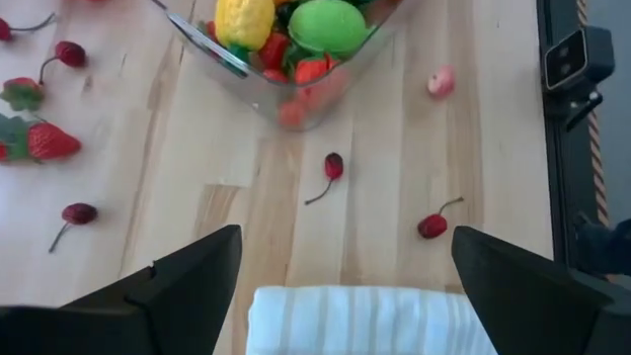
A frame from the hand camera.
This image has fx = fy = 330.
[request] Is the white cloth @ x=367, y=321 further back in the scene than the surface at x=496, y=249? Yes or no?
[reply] Yes.
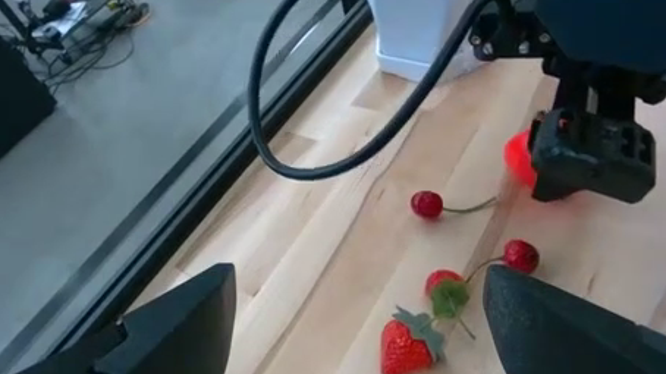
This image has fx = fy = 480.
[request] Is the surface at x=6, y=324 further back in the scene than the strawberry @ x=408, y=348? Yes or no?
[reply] Yes.
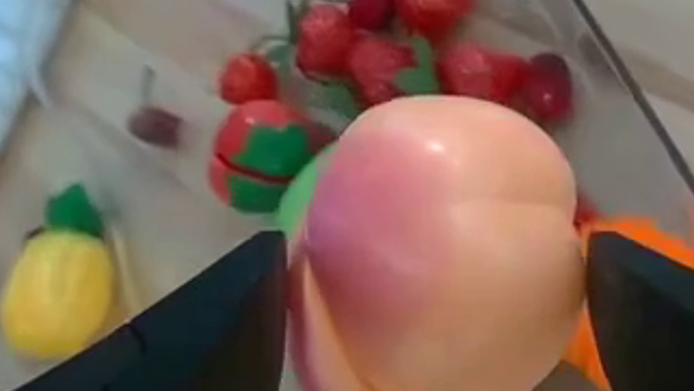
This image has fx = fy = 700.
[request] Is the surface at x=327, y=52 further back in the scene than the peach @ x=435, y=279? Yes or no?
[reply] Yes.
